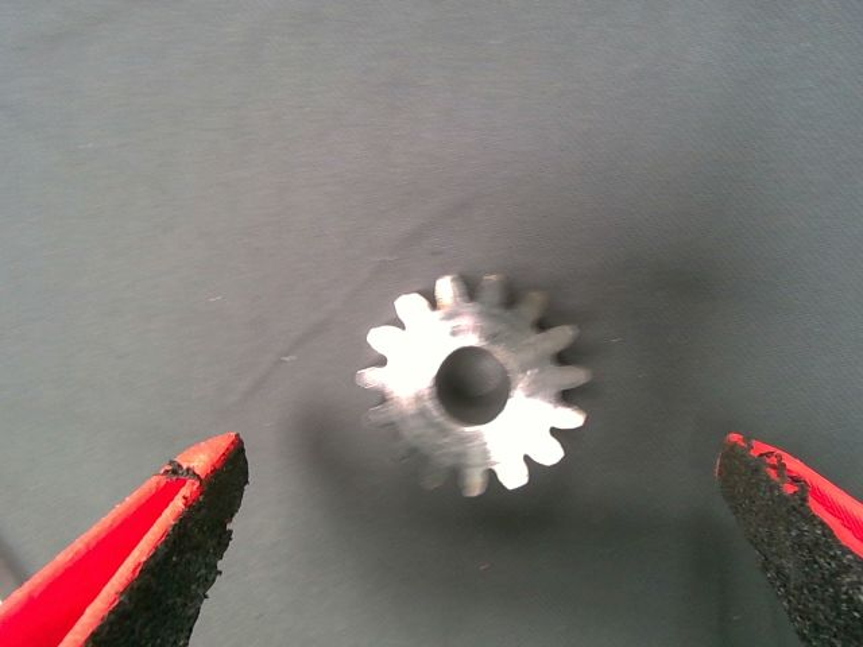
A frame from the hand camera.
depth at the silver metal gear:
11.0cm
